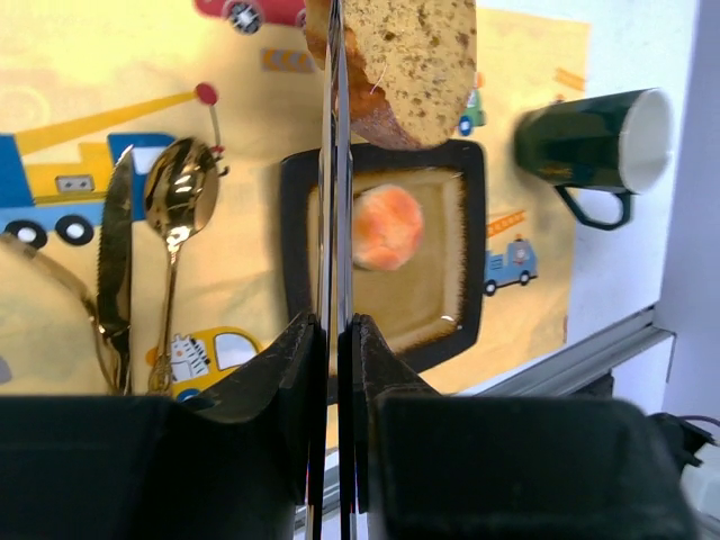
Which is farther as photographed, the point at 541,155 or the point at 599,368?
the point at 599,368

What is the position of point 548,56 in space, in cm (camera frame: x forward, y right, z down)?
(43.2, 19.5, -21.5)

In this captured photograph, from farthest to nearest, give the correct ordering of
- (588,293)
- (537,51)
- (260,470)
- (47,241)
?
(588,293)
(537,51)
(47,241)
(260,470)

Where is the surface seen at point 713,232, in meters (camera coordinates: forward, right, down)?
(0.640, 0.531, -0.062)

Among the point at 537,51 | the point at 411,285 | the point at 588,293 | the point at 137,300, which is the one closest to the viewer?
the point at 137,300

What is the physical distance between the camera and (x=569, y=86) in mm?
460

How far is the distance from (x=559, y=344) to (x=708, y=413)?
1.307 ft

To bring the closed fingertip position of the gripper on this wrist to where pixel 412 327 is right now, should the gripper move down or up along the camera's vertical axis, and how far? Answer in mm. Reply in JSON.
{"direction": "down", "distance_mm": 32}

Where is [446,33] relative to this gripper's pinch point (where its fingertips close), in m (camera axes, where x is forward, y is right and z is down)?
(0.062, 0.051, -0.133)

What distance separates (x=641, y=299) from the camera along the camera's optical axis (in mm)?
661

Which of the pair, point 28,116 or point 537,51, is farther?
point 537,51

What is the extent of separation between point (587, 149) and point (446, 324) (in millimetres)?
192

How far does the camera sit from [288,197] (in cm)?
29.1

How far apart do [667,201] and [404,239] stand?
0.53 metres

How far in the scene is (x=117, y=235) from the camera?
261 millimetres

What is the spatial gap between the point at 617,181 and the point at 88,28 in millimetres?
381

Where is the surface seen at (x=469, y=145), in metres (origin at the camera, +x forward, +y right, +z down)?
(0.368, 0.099, -0.107)

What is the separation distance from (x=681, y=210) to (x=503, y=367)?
0.41 metres

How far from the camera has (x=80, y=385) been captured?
0.881 ft

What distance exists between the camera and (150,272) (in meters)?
0.28

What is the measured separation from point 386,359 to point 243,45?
252mm

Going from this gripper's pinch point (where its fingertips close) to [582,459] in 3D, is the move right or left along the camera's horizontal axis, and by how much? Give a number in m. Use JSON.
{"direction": "right", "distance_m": 0.022}

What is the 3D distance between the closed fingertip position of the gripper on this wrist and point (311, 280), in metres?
0.17

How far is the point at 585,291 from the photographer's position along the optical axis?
1.859 ft

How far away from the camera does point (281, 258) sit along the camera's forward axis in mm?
298

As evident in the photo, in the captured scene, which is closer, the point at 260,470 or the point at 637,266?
the point at 260,470

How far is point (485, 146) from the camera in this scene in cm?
41.2
